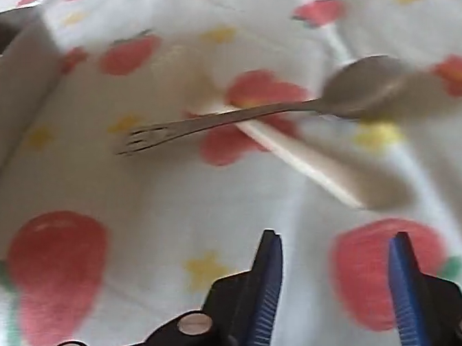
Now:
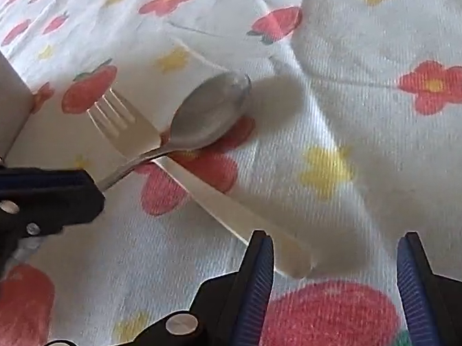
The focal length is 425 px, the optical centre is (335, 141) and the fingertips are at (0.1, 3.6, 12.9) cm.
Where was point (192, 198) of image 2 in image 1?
[258, 148]
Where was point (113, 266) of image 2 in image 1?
[174, 210]
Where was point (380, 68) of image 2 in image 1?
[414, 57]
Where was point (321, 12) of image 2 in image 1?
[358, 6]
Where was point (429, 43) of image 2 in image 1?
[454, 40]
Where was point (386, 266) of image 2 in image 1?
[435, 207]
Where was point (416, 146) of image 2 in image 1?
[449, 120]
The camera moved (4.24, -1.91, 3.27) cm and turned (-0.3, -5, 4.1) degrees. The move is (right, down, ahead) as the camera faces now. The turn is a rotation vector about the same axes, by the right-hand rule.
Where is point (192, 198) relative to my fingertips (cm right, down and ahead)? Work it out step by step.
Same point in image 1: (258, 148)
Lens distortion: small
Corrected for the turn = (258, 148) rotated by (0.3, 5, -4.1) degrees = (296, 150)
Parallax in x = 296 − 192 = 104 px
Pixels from centre = 296 − 335 = -39 px
Depth = (focal length × move right − pixels from centre × move ahead) ÷ parallax = (425 × 4.24 − (-39) × 3.27) ÷ 104 = (1802 − (-127.53)) ÷ 104 = 1929.53 ÷ 104 = 18.6 cm
Right of the camera ≈ -6.6 cm
Down from the camera ≈ 2.6 cm
Offset = (right, down, depth) − fingertips = (-6.6, 2.6, 18.6) − (0.1, 3.6, 12.9) = (-6.7, -1.0, 5.7) cm
Is that point where the fingertips would close? no
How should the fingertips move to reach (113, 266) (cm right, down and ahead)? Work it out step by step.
Same point in image 1: (174, 210)
Lens distortion: too large to triangulate
Estimated depth ≈ 16.4 cm
Right of the camera ≈ -9.9 cm
Down from the camera ≈ 5.6 cm
Offset = (right, down, depth) − fingertips = (-9.9, 5.6, 16.4) − (0.1, 3.6, 12.9) = (-10.0, 2.0, 3.5) cm
Is that point where the fingertips would close? no
